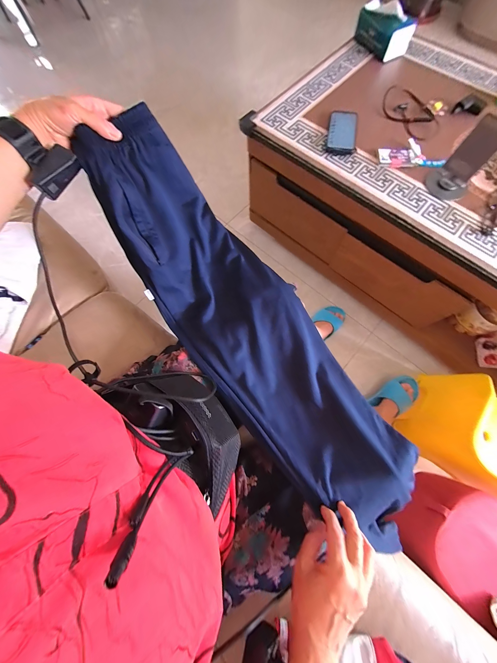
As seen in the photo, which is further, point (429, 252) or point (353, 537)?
point (429, 252)

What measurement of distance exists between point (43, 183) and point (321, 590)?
2.030 feet

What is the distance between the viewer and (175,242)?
43.5 cm

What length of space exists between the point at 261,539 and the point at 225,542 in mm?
55

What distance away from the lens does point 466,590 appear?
483 mm

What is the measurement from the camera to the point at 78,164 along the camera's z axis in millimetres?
331

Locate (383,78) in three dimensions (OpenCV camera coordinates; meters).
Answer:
(0.419, -0.783, 0.698)

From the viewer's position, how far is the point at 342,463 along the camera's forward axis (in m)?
0.379

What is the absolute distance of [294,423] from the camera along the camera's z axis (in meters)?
0.405

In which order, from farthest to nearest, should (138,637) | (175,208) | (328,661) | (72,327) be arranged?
(72,327)
(175,208)
(328,661)
(138,637)

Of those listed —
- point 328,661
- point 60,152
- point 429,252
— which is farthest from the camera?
point 429,252

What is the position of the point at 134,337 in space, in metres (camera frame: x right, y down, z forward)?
(-0.257, 0.014, 0.508)

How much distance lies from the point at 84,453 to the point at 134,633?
12.4cm

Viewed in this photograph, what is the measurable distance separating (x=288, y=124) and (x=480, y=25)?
189.8 centimetres

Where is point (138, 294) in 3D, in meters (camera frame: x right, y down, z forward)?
(-0.474, -0.158, 0.972)

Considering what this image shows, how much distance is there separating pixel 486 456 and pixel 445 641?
714 mm

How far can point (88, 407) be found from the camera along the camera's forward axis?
21.6cm

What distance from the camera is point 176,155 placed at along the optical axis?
39.5cm

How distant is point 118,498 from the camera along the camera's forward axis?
186 millimetres

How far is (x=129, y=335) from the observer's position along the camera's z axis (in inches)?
20.00

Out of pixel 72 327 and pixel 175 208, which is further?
pixel 72 327

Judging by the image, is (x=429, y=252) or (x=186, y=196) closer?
(x=186, y=196)

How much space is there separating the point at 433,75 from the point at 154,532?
1239 mm
